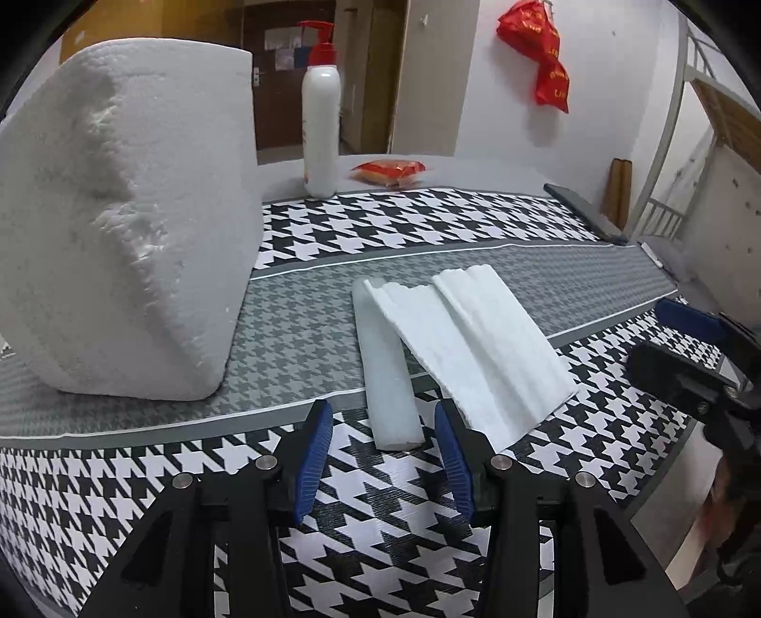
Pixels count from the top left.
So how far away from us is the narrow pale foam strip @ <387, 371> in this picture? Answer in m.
0.148m.
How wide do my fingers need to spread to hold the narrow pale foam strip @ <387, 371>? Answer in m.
0.023m.
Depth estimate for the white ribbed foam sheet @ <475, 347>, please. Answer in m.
0.164m.
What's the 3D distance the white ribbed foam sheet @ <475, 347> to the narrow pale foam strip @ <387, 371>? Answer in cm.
5.5cm.
